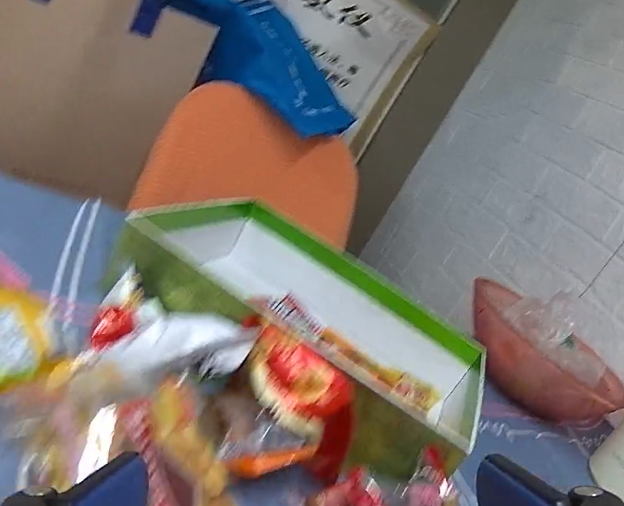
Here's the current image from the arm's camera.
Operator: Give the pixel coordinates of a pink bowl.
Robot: <548, 366>
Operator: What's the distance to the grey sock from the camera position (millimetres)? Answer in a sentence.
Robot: I can't find the grey sock in this picture.
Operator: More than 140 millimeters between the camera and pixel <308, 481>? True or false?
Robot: True.
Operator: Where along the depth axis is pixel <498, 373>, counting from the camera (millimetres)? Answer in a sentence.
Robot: The scene depth at pixel <498, 373> is 580 millimeters.
